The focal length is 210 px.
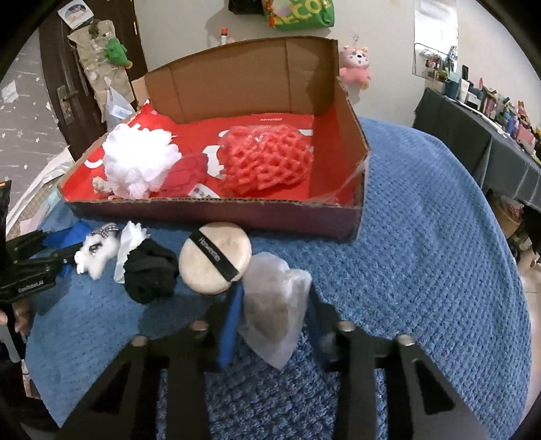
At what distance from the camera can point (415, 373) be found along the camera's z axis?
4.5 centimetres

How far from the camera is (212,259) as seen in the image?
0.426 ft

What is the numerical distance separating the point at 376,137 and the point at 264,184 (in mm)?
205

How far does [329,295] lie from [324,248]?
0.114 feet

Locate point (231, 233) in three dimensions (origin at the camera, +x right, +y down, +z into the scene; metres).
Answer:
(-0.027, -0.001, 0.140)

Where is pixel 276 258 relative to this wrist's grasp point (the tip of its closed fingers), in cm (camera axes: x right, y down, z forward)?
(0.3, -2.2, 0.0)

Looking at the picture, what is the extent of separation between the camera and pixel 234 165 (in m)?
0.150

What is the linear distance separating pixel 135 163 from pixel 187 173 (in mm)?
56

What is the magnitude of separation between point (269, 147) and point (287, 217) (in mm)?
62

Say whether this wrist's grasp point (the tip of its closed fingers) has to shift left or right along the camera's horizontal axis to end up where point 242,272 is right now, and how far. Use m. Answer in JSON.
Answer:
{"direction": "left", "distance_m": 0.019}

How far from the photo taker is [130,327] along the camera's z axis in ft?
0.371

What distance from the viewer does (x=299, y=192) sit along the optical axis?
0.570 ft

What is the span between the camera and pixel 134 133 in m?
0.159

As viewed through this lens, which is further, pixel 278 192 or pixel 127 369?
pixel 278 192

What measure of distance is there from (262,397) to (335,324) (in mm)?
57

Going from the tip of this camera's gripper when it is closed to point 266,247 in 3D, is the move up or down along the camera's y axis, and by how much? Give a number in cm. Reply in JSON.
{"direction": "up", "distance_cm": 2.8}

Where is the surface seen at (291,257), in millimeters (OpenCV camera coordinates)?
(14, 15, 139)

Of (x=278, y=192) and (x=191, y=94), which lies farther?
(x=191, y=94)

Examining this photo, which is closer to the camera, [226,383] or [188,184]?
[226,383]

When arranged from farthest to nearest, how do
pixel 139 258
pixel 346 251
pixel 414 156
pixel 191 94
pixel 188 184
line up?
1. pixel 191 94
2. pixel 414 156
3. pixel 188 184
4. pixel 346 251
5. pixel 139 258

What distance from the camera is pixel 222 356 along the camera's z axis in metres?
0.066

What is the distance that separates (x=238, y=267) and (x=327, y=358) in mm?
78

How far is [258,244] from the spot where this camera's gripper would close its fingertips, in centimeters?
3.7

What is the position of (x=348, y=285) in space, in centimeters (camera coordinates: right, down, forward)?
(4.9, 3.2, 12.1)

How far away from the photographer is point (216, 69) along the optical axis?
0.838 feet

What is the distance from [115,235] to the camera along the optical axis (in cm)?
16.5

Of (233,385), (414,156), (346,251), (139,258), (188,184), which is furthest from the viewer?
(414,156)
